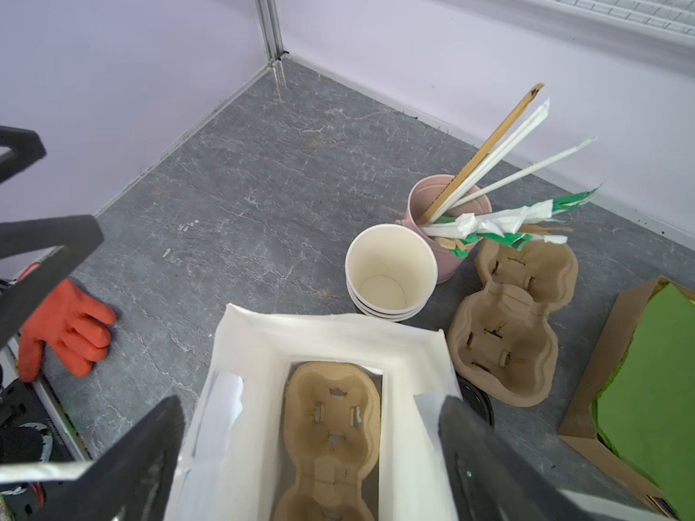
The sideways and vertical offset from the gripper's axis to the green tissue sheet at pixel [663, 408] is 0.355 m to the right and 0.185 m down.
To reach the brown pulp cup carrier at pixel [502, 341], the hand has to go right.
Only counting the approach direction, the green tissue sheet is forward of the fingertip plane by 0.133 m.
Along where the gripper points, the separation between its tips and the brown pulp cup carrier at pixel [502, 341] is 0.220 m.
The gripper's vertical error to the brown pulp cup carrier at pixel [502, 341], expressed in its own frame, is 0.184 m down.
